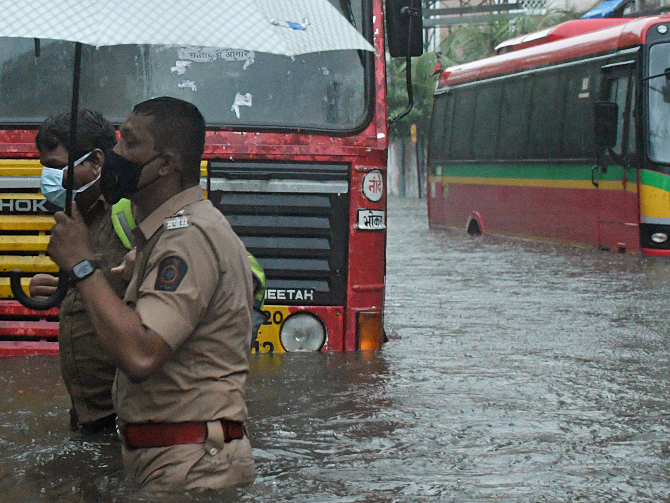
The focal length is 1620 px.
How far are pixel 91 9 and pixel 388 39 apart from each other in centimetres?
328

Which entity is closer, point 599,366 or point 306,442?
point 306,442

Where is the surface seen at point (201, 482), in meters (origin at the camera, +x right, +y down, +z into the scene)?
(-0.38, 0.66, 4.64)

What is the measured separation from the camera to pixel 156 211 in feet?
15.4

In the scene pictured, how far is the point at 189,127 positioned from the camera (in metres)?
4.69

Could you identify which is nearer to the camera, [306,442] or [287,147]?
[306,442]

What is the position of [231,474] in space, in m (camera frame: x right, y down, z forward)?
(-0.30, 0.64, 4.67)

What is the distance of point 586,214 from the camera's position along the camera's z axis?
1821 centimetres

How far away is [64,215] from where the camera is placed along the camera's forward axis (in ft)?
14.8

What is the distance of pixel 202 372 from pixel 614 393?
352 centimetres

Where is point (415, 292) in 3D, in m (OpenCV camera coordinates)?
(0.68, 0.34, 13.79)

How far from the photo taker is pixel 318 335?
772cm

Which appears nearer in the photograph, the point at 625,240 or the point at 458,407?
the point at 458,407

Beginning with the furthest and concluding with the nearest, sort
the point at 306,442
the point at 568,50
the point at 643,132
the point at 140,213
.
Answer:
the point at 568,50
the point at 643,132
the point at 306,442
the point at 140,213

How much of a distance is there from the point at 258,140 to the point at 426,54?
179 ft

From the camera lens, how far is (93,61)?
24.8 ft

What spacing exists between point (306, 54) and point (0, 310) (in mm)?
1905

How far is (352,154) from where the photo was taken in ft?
25.2

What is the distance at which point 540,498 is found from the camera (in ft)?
17.4

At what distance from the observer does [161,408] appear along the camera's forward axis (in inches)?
182

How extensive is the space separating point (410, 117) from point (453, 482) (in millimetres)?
49755

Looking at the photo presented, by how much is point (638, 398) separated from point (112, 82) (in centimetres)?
283

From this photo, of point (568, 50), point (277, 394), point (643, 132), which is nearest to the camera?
point (277, 394)
